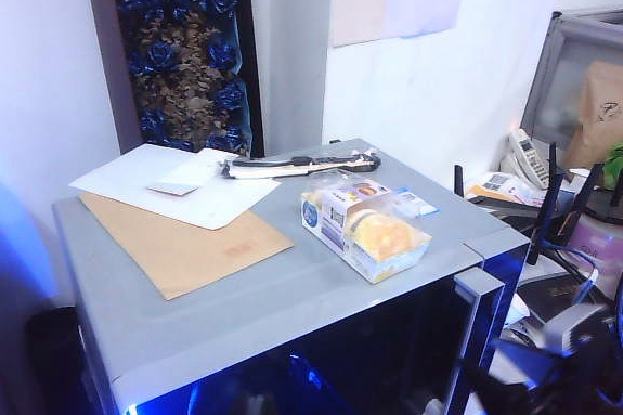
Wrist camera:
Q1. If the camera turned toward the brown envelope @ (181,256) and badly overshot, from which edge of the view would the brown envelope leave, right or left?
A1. Right

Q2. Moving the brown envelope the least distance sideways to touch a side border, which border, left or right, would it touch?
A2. Left

